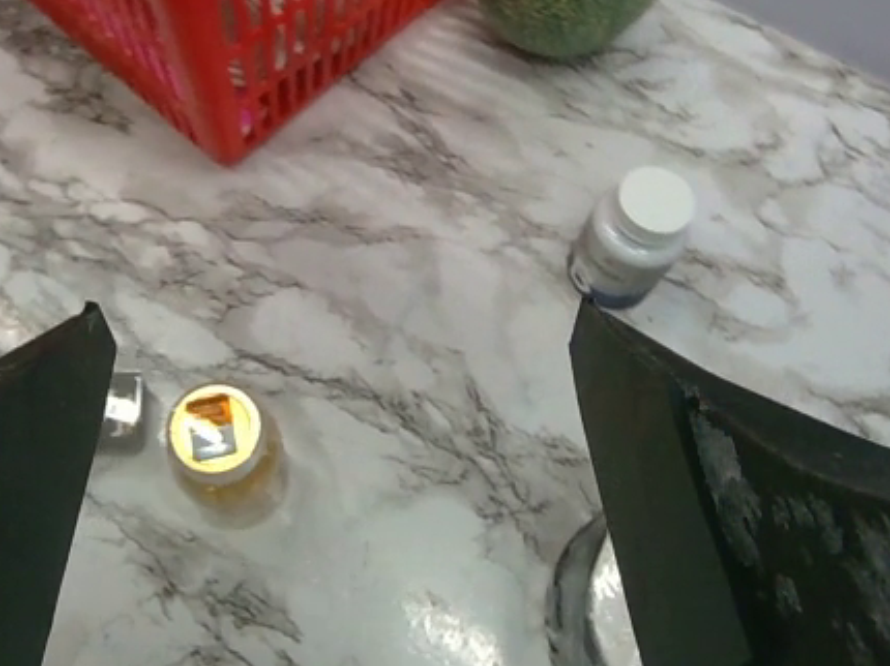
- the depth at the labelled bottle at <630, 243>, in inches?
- 16.1 inches
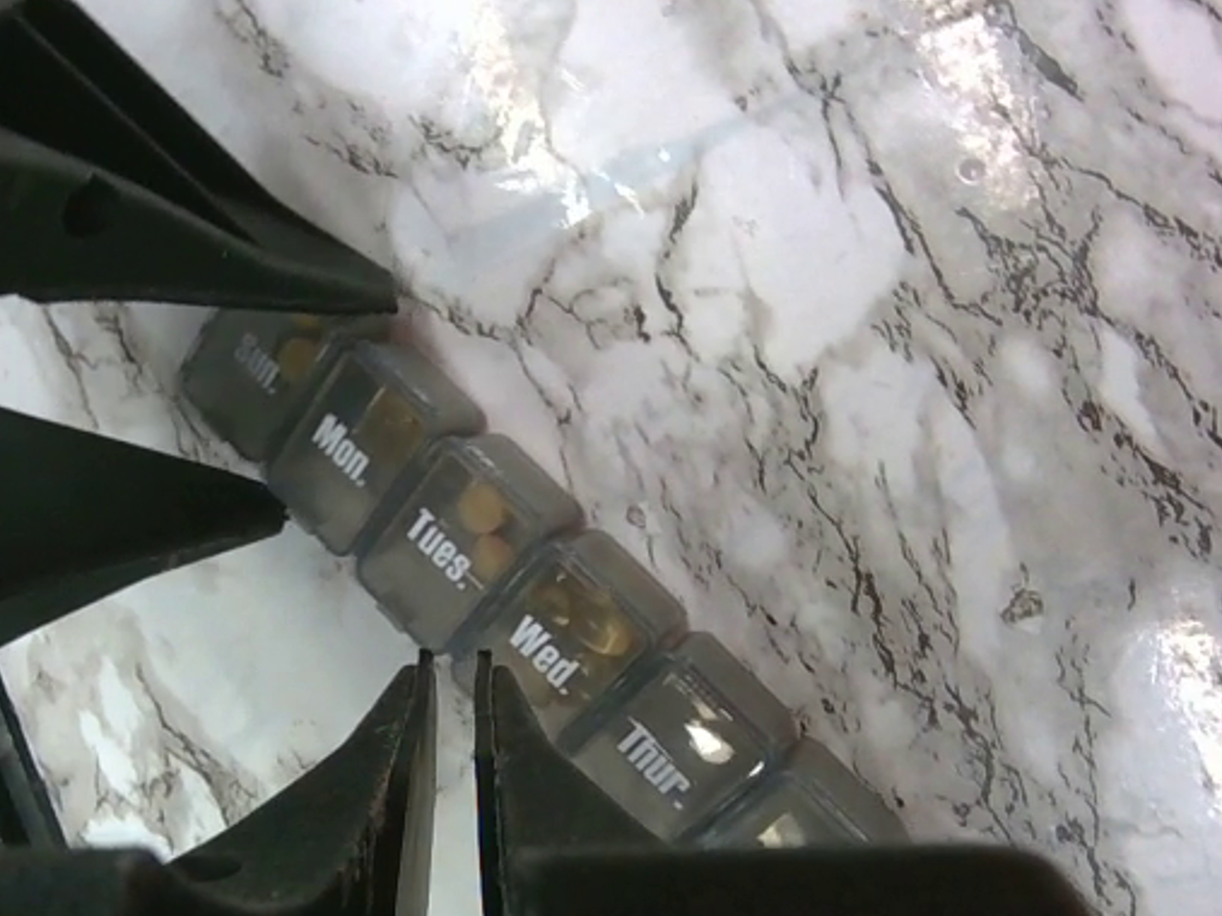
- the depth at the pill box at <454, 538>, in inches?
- 7.2 inches
